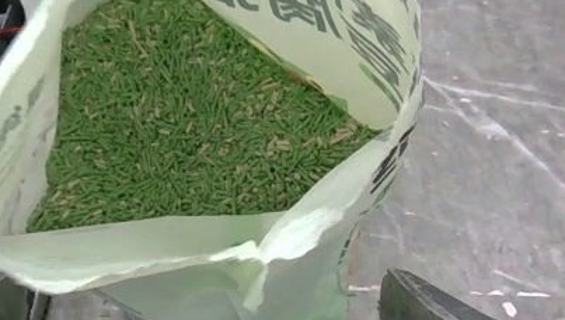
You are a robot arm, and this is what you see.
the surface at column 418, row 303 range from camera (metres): 0.119
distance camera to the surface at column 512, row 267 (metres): 0.344
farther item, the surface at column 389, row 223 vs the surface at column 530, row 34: surface at column 530, row 34
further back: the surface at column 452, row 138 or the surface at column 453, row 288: surface at column 452, row 138
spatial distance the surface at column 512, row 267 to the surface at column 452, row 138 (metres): 0.092
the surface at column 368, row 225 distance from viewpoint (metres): 0.361
